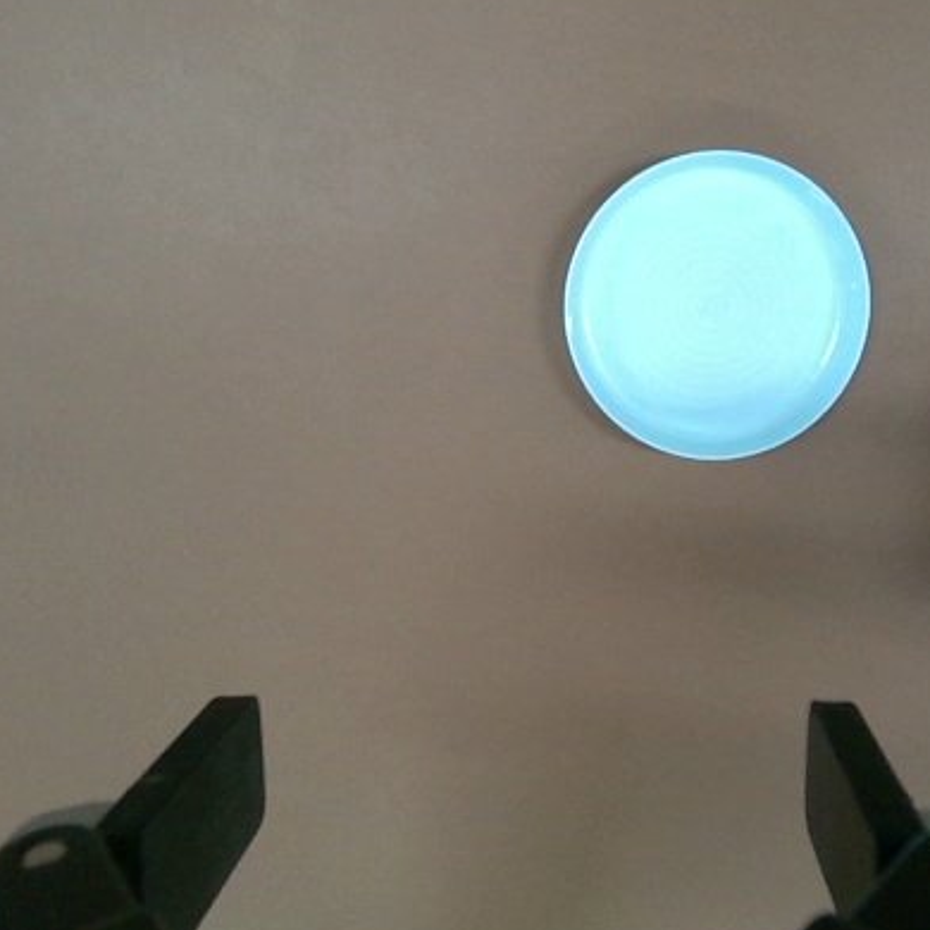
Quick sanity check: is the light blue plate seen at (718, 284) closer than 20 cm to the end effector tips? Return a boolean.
False
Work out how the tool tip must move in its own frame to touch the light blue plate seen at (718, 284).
Right 8.8 cm; up 9.9 cm; forward 41.8 cm
